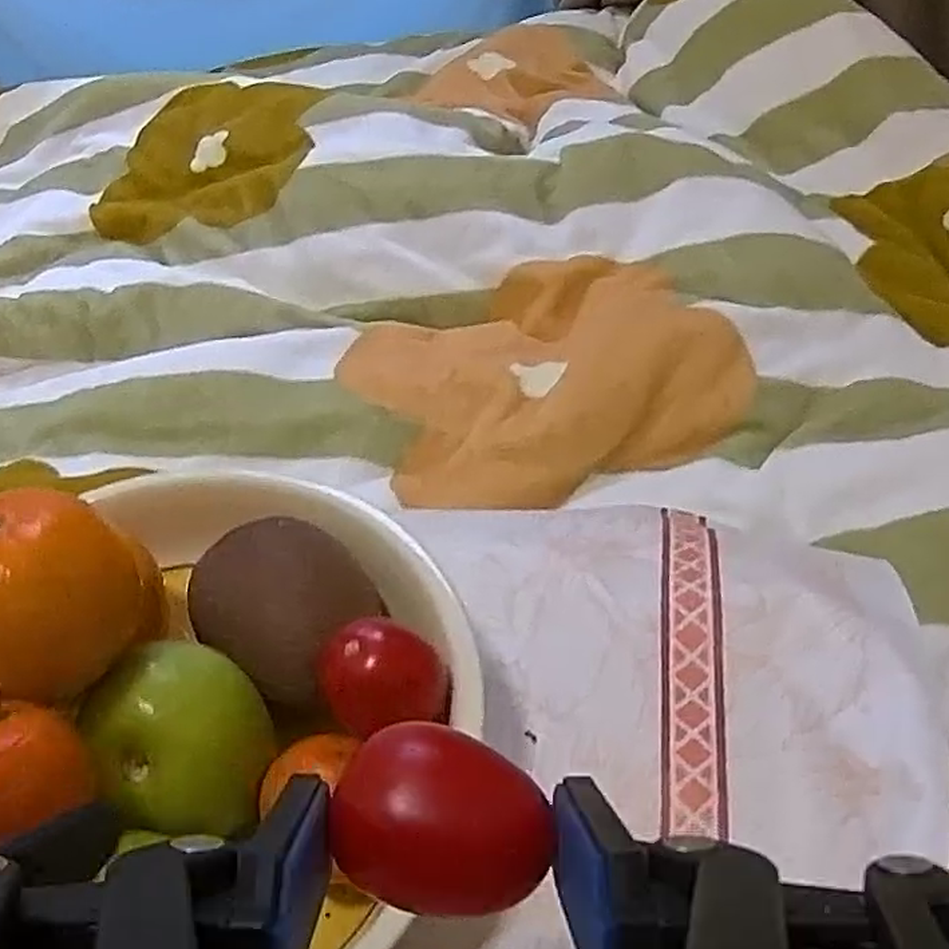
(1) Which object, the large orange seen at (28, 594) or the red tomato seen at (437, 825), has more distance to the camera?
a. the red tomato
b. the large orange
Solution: b. the large orange
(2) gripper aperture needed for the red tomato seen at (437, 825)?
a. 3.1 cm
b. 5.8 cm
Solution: a. 3.1 cm
